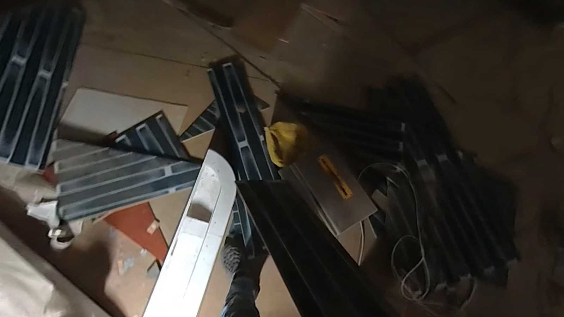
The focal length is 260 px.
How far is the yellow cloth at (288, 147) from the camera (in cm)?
147.8
